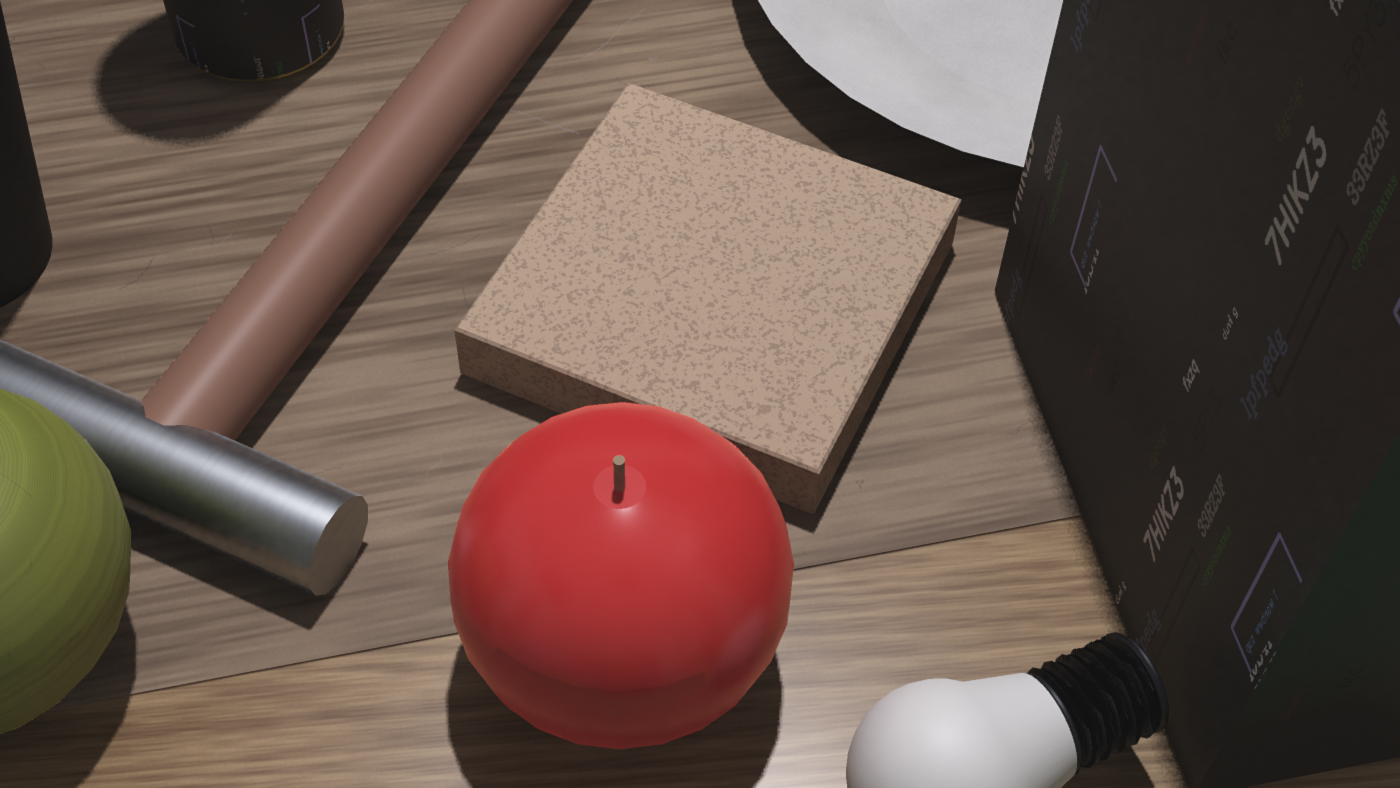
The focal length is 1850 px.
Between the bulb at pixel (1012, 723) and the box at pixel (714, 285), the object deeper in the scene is the box.
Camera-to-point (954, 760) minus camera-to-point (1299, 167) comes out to 6.0cm.
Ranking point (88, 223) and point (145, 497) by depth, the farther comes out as point (88, 223).
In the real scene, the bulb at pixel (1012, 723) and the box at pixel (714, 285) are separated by 15.3cm, point to point.
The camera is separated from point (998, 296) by 52.5cm.
